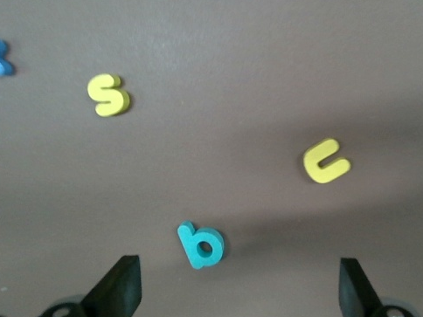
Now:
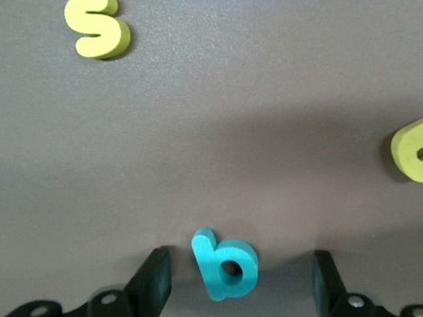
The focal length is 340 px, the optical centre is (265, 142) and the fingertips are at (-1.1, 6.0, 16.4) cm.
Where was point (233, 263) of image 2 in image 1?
[206, 243]
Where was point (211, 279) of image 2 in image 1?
[192, 255]
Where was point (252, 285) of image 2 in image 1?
[219, 257]
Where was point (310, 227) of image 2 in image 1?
[257, 216]
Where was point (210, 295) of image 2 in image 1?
[192, 265]
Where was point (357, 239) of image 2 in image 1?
[289, 223]
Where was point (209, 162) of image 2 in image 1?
[186, 177]
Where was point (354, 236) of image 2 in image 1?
[286, 221]
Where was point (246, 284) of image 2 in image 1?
[216, 256]
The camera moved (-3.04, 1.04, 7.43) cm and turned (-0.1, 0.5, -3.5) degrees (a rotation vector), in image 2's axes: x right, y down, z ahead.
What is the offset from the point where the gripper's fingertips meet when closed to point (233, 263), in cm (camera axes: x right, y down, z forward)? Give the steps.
Same point in image 1: (206, 243)
Lens distortion: small
Without the rotation = (206, 243) rotated by (0.1, -0.5, 3.5) degrees = (197, 239)
Disparity in x = 197 - 233 = -36 px
Pixels from centre = 197 - 265 = -68 px
Depth = (focal length · move right - pixels from centre · move ahead) / disparity = (340 · (-3.04) - (-68) · 7.43) / (-36) = (-1033.6 - (-505.24)) / (-36) = -528.36 / (-36) = 14.7 cm
Right of the camera = (x - centre x) · depth / focal length = (233 - 265) · 14.7 / 340 = -1.4 cm
Down from the camera = (y - centre y) · depth / focal length = (263 - 142) · 14.7 / 340 = 5.2 cm
Offset = (right, down, depth) - fingertips = (-1.4, 5.2, 14.7) - (-1.1, 6.0, 16.4) = (-0.3, -0.8, -1.7) cm
Would the fingertips close on that exact spot? yes
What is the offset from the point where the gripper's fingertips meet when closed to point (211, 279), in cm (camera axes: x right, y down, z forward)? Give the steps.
Same point in image 1: (192, 255)
Lens distortion: small
Without the rotation = (192, 255) rotated by (0.1, -0.5, 3.5) degrees = (182, 250)
Disparity in x = 182 - 211 = -29 px
Pixels from centre = 182 - 265 = -83 px
Depth = (focal length · move right - pixels from centre · move ahead) / disparity = (340 · (-3.04) - (-83) · 7.43) / (-29) = (-1033.6 - (-616.69)) / (-29) = -416.91 / (-29) = 14.4 cm
Right of the camera = (x - centre x) · depth / focal length = (211 - 265) · 14.4 / 340 = -2.3 cm
Down from the camera = (y - centre y) · depth / focal length = (279 - 142) · 14.4 / 340 = 5.8 cm
Offset = (right, down, depth) - fingertips = (-2.3, 5.8, 14.4) - (-1.1, 6.0, 16.4) = (-1.2, -0.2, -2.0) cm
Would the fingertips close on that exact spot? yes
